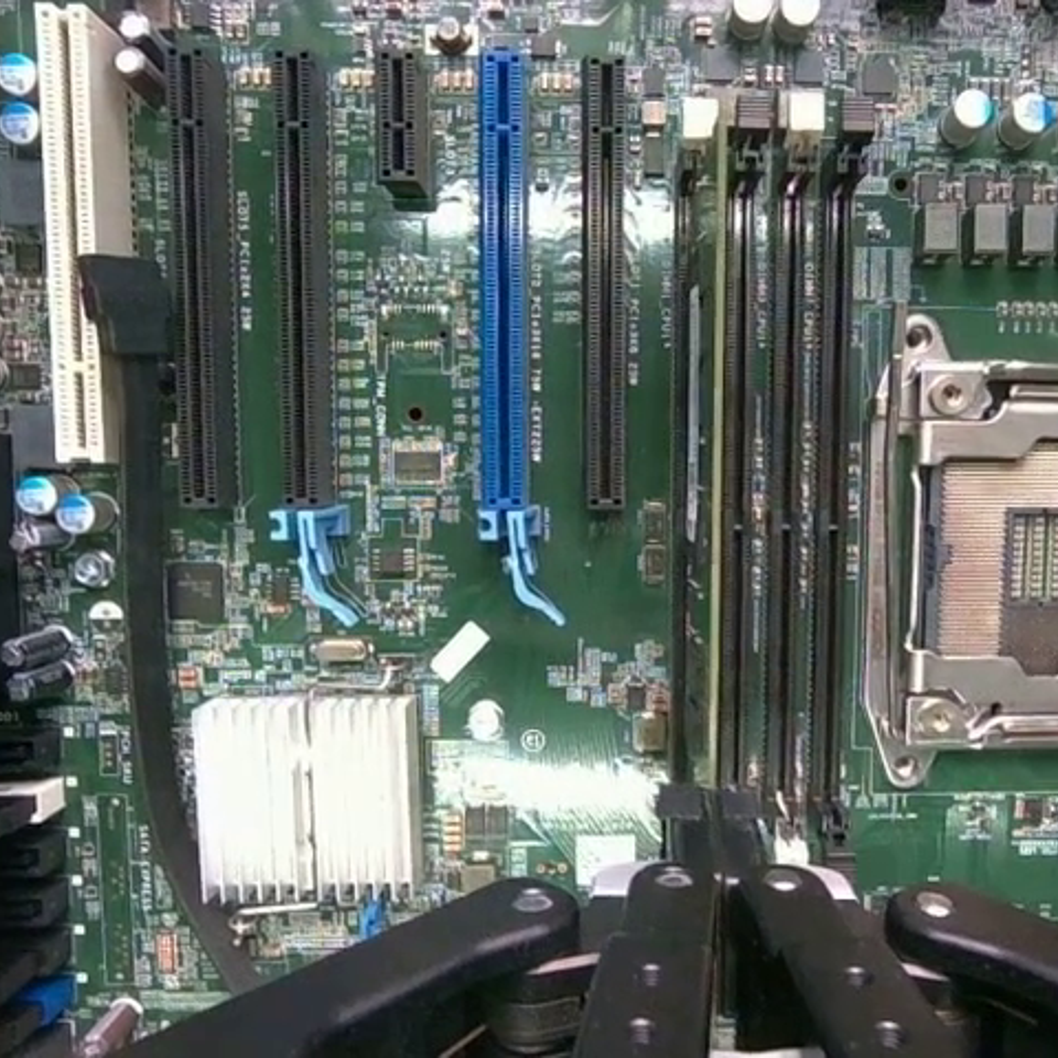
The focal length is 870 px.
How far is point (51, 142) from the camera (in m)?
0.16
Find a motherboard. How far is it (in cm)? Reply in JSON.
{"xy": [426, 331], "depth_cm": 18.3}
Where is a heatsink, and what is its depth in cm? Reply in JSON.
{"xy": [305, 796], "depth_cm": 18.0}
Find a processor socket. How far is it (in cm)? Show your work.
Location: (1037, 549)
Endpoints: (1035, 747), (1039, 363)
Span in pixels = √((1039 - 1035)² + (747 - 363)²) = 384 px
Actual span ≈ 8.4 cm
Depth = focal length · actual span / span in pixels = 870 · 8.4 / 384 = 19.0 cm
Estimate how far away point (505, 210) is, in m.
0.18
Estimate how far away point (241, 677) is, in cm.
18.7
